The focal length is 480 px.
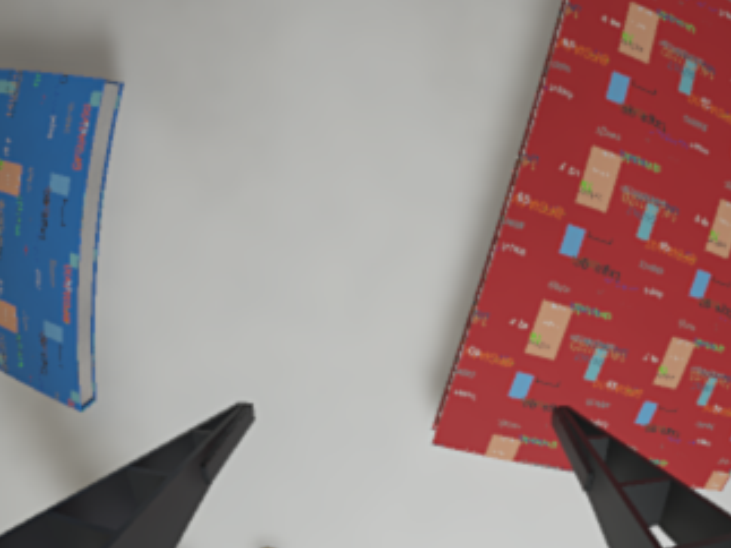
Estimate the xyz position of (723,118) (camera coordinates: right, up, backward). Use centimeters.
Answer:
(14.6, 6.7, -15.2)

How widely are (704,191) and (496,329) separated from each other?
0.107 meters

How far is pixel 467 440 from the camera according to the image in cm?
19.8

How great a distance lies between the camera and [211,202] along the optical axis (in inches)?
8.01

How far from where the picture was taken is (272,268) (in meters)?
0.206

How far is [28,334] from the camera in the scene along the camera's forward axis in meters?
0.218

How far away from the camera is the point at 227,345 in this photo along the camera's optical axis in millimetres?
218

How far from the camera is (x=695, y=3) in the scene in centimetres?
14.2

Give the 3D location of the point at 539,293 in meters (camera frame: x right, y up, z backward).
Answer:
(0.068, -0.008, -0.179)

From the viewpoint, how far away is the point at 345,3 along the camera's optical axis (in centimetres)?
17.7

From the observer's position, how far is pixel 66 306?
20.9 cm

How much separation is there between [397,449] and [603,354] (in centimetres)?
10.6
